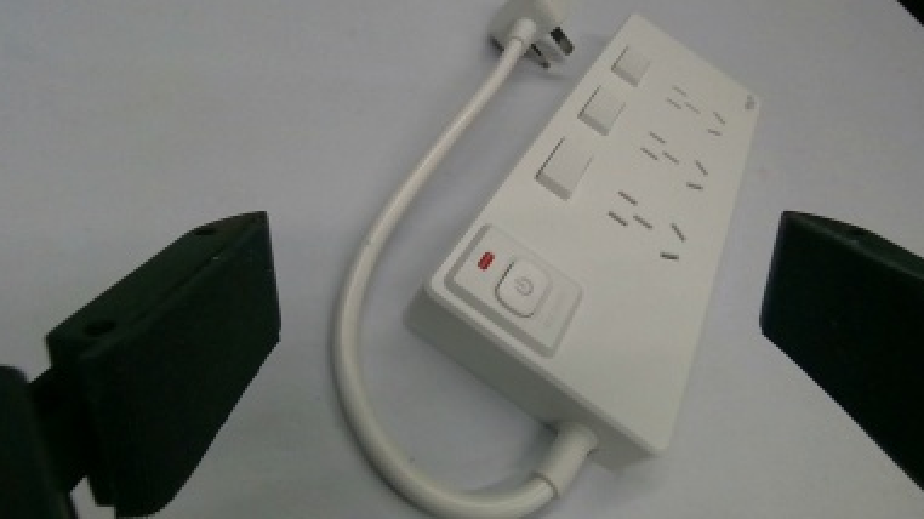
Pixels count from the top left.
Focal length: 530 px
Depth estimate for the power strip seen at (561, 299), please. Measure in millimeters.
163 mm.
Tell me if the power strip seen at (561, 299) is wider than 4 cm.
Yes.
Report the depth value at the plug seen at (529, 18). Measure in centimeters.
24.1 cm.
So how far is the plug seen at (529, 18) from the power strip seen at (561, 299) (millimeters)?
142 mm.
